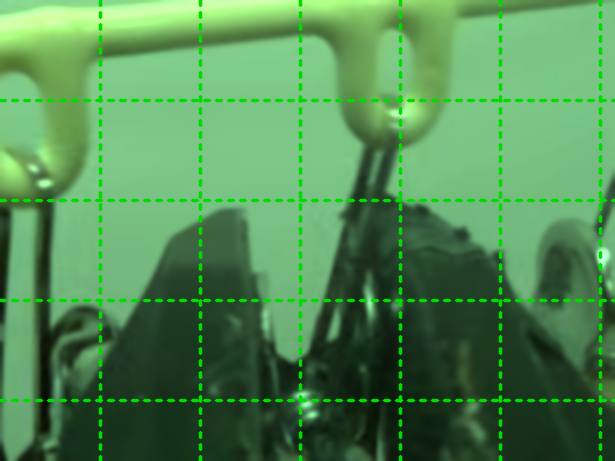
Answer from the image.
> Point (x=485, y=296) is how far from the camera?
8.0 centimeters
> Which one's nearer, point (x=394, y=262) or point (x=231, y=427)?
point (x=231, y=427)
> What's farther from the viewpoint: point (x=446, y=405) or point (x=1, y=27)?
point (x=1, y=27)
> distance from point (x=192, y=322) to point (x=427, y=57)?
5.6 centimeters
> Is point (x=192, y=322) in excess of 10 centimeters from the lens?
nope
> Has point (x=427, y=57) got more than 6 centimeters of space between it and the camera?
yep
